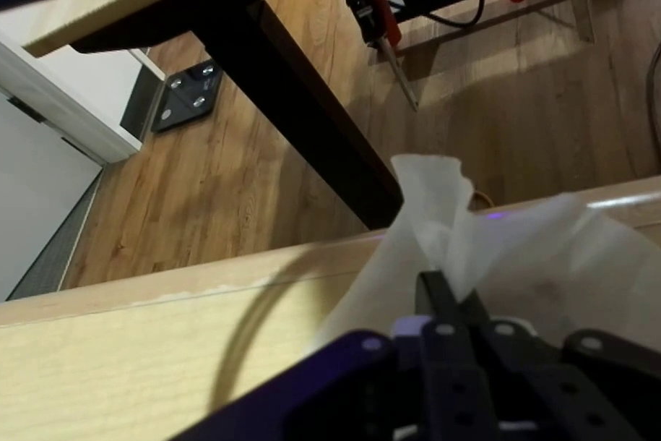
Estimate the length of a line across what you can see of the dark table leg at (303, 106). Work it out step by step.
Real size ≈ 8.7 cm
Endpoints: (278, 129), (327, 87)
Apparent size = √((327 - 278)² + (129 - 87)²) = 65 px
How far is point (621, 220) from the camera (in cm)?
16.9
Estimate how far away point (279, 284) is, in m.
0.226
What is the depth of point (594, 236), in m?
0.163
